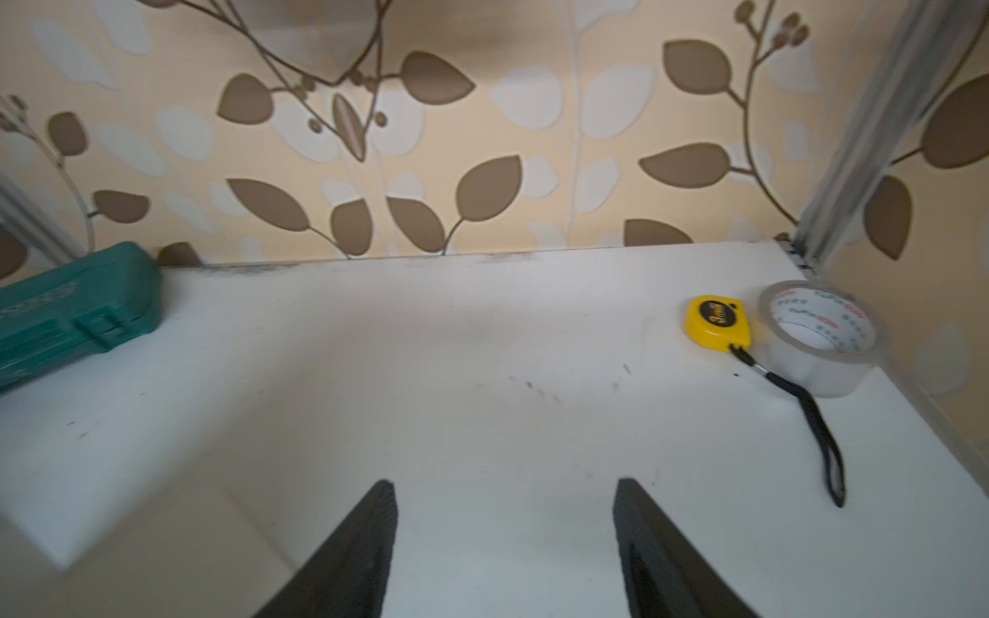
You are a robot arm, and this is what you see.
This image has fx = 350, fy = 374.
need to line the fingers up with the yellow tape measure at (716, 323), which way, left or right? Reply in plain English.

The yellow tape measure at (716, 323) is positioned to the gripper's right.

How far forward must the end effector still travel before its fingertips come level with the yellow tape measure at (716, 323) in centimeters? No need to be exact. Reply in plain English.

Moving straight along its axis, the tool tip reaches the level of the yellow tape measure at (716, 323) after 23 centimeters.

